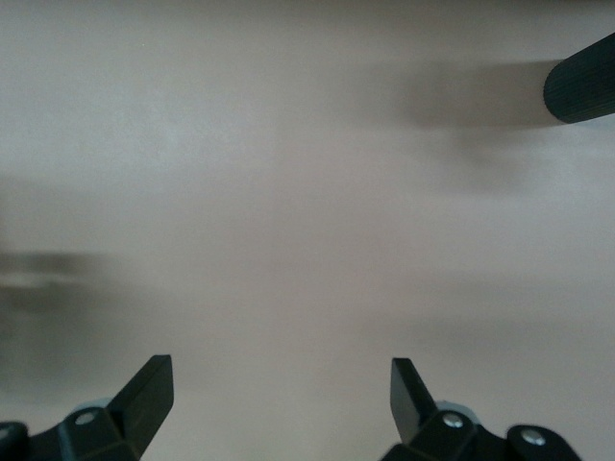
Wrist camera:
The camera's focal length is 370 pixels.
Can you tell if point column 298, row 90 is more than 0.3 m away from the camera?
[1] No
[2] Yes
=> [2]
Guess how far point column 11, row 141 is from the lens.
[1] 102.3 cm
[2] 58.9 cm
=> [2]
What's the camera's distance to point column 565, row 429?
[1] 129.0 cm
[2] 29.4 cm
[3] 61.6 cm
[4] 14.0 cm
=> [3]
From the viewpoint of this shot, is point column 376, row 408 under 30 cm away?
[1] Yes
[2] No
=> [2]
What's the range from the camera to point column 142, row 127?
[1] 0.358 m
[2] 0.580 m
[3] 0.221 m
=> [2]
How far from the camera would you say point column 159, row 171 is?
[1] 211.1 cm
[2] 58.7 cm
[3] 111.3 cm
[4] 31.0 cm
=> [2]
